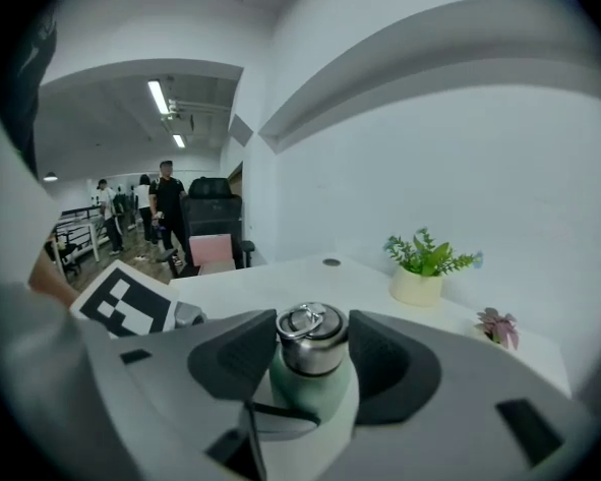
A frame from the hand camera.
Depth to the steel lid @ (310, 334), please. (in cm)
Roughly 9.3 cm from the viewpoint.
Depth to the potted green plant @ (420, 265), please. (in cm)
Roughly 29.4 cm from the viewpoint.
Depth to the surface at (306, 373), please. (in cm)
Roughly 9.7 cm from the viewpoint.
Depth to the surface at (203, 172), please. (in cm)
Roughly 406.9 cm from the viewpoint.
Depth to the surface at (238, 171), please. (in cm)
Roughly 219.8 cm from the viewpoint.
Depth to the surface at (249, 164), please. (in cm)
Roughly 110.7 cm from the viewpoint.
